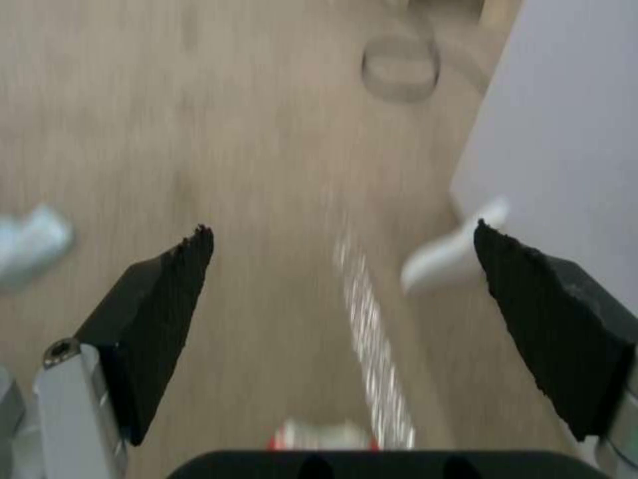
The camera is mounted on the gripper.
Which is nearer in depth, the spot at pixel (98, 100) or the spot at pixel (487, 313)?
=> spot at pixel (487, 313)
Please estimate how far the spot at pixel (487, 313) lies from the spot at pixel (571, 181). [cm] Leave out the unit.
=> 21.1
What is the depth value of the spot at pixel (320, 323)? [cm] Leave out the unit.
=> 48.6
